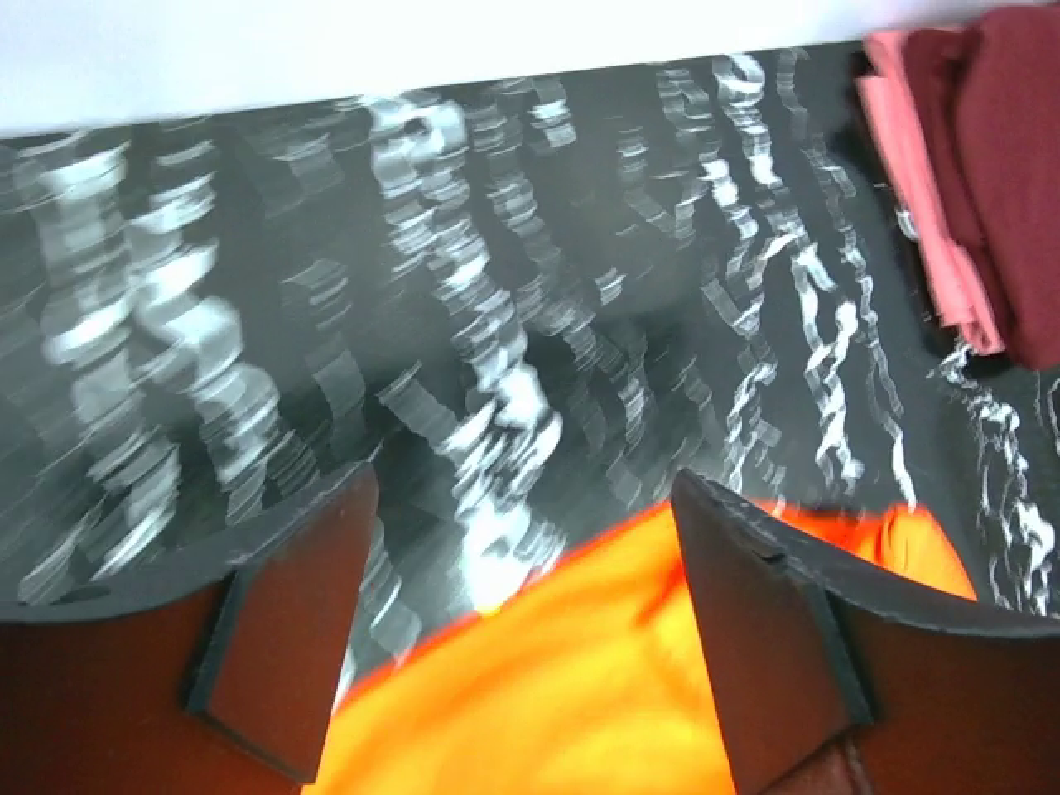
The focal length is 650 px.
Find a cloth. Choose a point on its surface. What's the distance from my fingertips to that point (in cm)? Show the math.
Where the fingertips would meet: pixel (524, 487), depth ~ 14.9 cm
Cloth: pixel (954, 282), depth ~ 41.4 cm
Forward = object depth - fingertip depth = 41.4 - 14.9 = 26.5 cm
Right of the fingertips ~ 27.6 cm
Down from the fingertips ~ -9.8 cm
Total distance = sqrt(forward**2 + right**2 + down**2) = sqrt(26.5**2 + 27.6**2 + (-9.8)**2) = 39.5 cm
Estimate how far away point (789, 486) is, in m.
0.378
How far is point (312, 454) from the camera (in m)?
0.313
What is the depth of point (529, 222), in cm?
35.9
